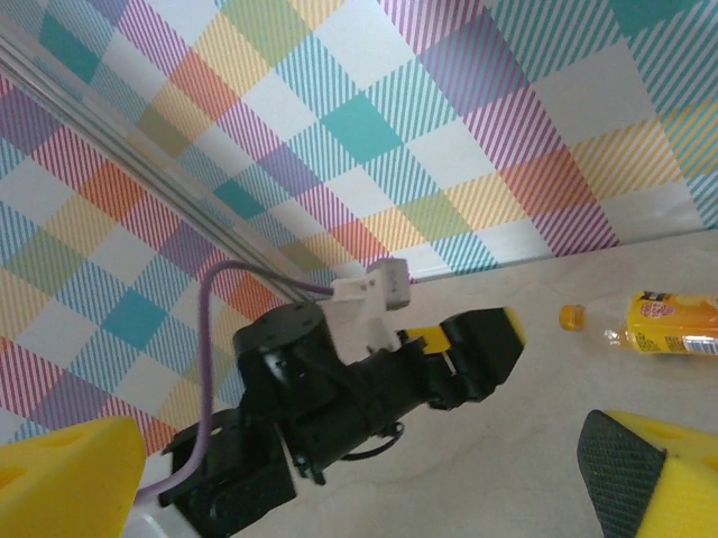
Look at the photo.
How far is it from the bottle at column 673, row 325 over to the surface at column 536, row 380 in mm? No need to be exact. Digits only. 164
How far is it from the surface at column 258, row 518 over to the surface at column 553, row 285 in mm? No need to be exact. Digits only. 469
How far is it from the surface at column 153, row 367 over to the surface at column 165, row 141 in mm? No need to be exact. Digits only. 417
How far is it from the surface at column 277, row 156 over to the surface at column 574, row 372 in mm? No need to be exact. Digits only. 516
Which of the two, the surface at column 277, row 156 or the bottle at column 673, row 325, is further from the camera? surface at column 277, row 156
Can you tell if the surface at column 536, row 380 is more than 300 millimeters away from the camera? yes
quick q: the surface at column 153, row 367 under 2000 millimeters from the cam? yes
Could you check if the surface at column 258, row 518 is closer to the camera than 600 millimeters? yes
